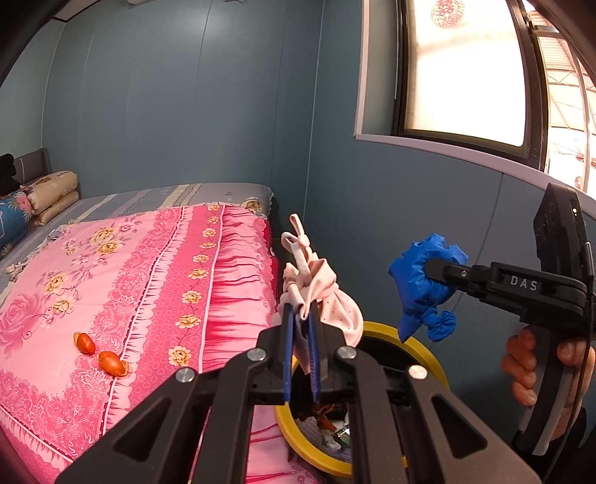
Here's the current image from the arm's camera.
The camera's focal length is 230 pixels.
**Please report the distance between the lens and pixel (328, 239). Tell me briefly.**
Its depth is about 48 inches.

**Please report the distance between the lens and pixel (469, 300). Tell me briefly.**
Its depth is about 13 inches.

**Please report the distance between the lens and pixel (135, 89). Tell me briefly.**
Its depth is about 42 inches.

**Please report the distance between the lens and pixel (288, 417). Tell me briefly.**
Its depth is about 9 inches.

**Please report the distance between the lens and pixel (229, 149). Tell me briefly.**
Its depth is about 58 inches.

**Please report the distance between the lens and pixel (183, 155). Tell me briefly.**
Its depth is about 56 inches.

